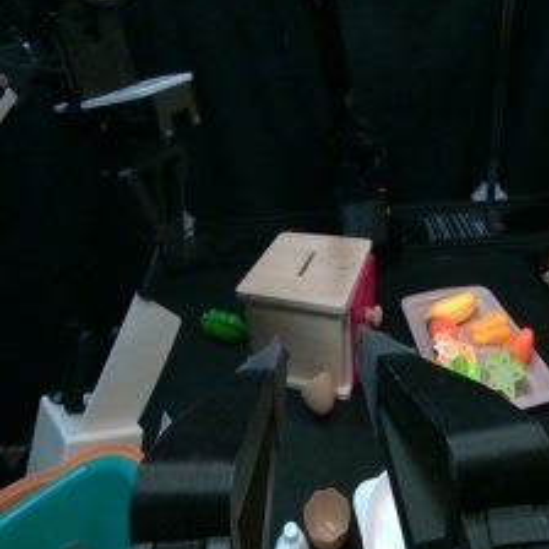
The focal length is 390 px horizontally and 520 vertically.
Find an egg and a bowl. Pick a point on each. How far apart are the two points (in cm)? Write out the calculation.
Egg: pixel (319, 393), depth: about 47.0 cm
Bowl: pixel (327, 511), depth: about 37.3 cm
Difference across the image: about 6.7 cm
Depth difference = 47.0 - 37.3 = 9.7 cm
Straight-line distance = sqrt(difference across the image^2 + depth difference^2) = sqrt(6.7^2 + 9.7^2) = 11.8 cm
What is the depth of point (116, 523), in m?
0.317
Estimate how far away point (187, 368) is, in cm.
57.4
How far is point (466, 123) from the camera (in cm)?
84.5
